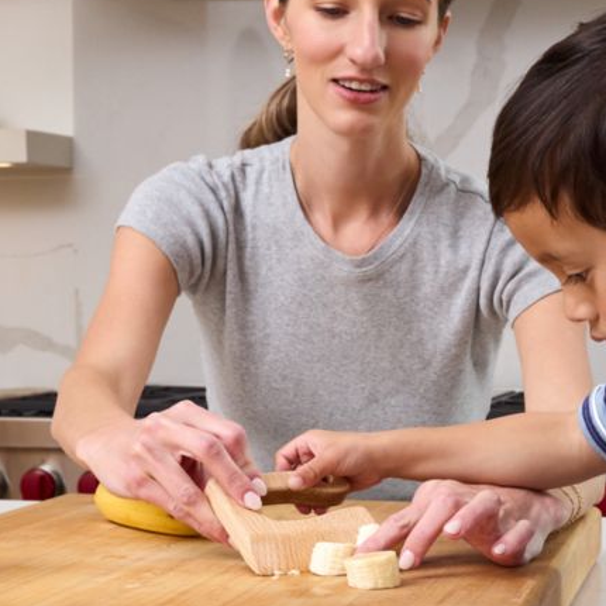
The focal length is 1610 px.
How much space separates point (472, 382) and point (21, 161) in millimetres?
1537

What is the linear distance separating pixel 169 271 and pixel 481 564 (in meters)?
0.72

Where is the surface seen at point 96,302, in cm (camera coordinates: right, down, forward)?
(-45, 0, 346)

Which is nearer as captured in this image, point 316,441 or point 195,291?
point 316,441

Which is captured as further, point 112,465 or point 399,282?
point 399,282

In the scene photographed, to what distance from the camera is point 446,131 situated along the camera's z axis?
10.8ft

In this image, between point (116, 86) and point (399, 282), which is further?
point (116, 86)

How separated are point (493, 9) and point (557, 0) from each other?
0.41ft

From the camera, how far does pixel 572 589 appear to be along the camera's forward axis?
131cm

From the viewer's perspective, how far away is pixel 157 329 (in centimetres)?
184

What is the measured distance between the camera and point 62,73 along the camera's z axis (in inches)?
137

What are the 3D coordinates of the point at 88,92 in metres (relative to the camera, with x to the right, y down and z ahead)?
(-0.46, -0.45, 3.46)

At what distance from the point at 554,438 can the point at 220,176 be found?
2.35ft

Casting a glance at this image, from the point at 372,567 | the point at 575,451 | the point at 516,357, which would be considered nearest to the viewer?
the point at 372,567

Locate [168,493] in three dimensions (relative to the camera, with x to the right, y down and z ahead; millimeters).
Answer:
(-114, 161, 1351)

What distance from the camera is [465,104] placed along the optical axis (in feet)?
10.8

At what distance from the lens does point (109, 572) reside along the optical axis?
1.23 metres

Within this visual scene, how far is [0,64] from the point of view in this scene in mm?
3515

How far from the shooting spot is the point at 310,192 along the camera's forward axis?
1.95 metres

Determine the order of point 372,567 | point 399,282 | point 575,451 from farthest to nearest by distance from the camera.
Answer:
point 399,282 > point 575,451 > point 372,567

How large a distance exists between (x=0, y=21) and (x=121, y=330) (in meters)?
1.87

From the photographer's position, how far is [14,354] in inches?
138

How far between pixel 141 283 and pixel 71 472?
107 centimetres
